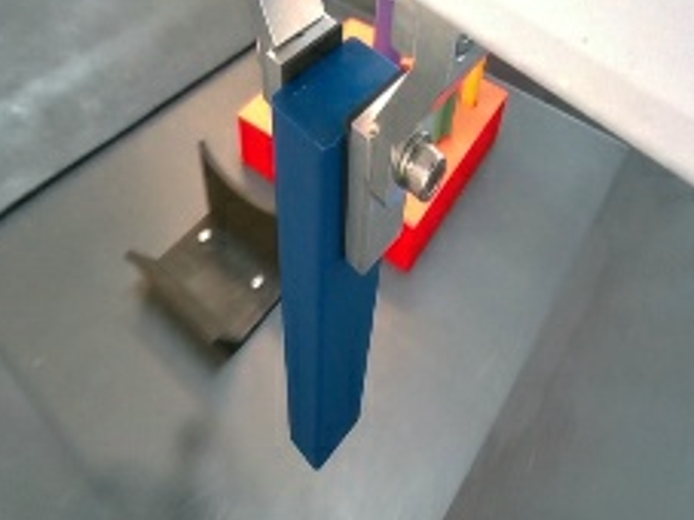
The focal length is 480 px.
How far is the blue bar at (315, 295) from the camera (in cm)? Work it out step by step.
Physical span ~ 14.4 cm
Opposite edges: (302, 450), (338, 51)
Apparent span = sqrt((338 - 302)**2 + (450 - 51)**2) = 401 px
Depth = focal length * physical span / apparent span = 480 * 14.4 / 401 = 17.2 cm
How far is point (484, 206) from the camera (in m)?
0.539
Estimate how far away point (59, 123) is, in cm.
55.3
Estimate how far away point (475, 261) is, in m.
0.497
